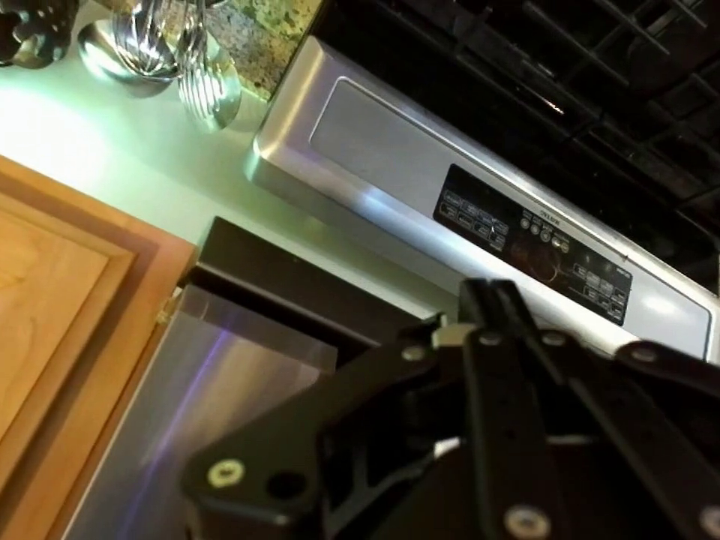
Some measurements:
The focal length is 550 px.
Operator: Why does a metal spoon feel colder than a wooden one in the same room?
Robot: Metal conducts heat away from your hand faster than wood does.
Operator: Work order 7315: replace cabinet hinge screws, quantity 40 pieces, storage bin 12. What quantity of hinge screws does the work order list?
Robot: 40 pieces
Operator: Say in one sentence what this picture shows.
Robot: A black gripper reaches into a tilted view of a kitchen with a stainless steel stove, a pale countertop and a wooden cabinet.
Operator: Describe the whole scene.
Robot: The view is tilted, with a silver stove control panel and dark grates on the right and metal utensils on a pale counter at the upper left. Below the counter are a wooden cabinet and a metal-fronted appliance with a dark top edge. A black mechanical gripper with visible screws covers much of the lower right.
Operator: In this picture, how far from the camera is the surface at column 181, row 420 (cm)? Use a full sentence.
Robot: The camera is separated from the surface at column 181, row 420 by 21.7 centimeters.
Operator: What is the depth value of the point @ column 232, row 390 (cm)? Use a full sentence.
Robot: Measured from the camera, the point @ column 232, row 390 is 22.9 centimeters away.
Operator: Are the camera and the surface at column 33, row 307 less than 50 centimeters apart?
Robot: yes
